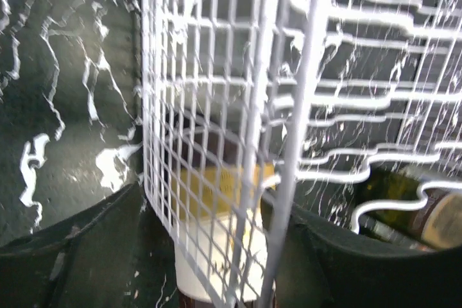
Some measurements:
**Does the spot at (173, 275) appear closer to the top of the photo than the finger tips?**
no

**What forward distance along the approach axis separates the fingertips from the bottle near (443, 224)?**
2.0 in

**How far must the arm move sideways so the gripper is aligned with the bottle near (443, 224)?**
10.4 in to the right

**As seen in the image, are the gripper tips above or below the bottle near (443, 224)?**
above

